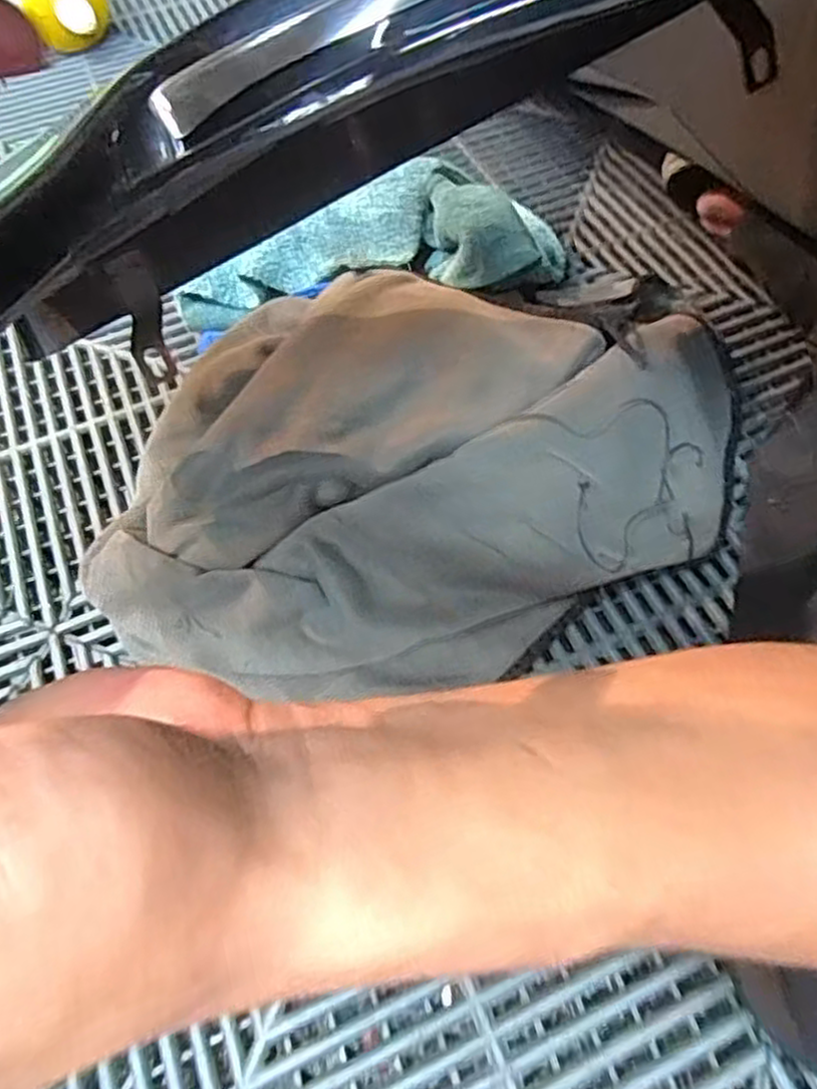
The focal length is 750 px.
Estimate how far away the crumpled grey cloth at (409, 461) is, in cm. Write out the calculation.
Endpoints: (92, 543), (717, 543)
Actual size ≈ 36.0 cm
Size in pixels = 717 - 92 = 625 px
Distance = focal length × actual size / size in pixels = 750 × 36.0 / 625 = 43.2 cm
